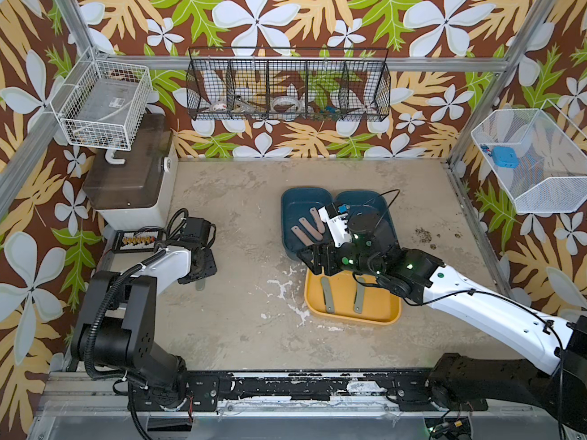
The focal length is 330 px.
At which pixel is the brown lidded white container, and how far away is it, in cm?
(138, 187), 87.8 cm
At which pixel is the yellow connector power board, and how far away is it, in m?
(124, 240), 0.987 m
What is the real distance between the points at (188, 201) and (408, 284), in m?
0.783
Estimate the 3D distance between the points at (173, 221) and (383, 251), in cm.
51.9
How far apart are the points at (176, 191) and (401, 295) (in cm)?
83.1
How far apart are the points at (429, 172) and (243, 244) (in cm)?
74.1
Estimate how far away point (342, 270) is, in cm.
68.7
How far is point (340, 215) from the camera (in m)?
0.679
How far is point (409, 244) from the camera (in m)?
1.008
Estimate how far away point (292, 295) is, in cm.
90.3
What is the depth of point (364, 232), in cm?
57.2
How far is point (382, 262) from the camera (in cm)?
58.0
